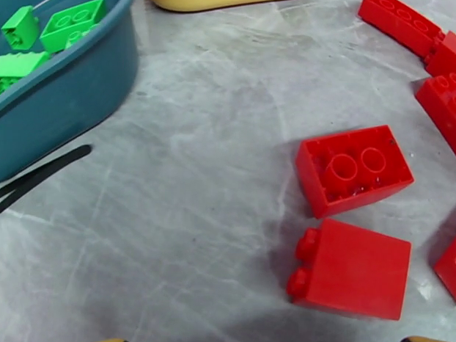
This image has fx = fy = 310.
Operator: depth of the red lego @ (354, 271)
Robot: Depth: 108 millimeters.
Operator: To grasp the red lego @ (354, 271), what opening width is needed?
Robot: 32 millimeters
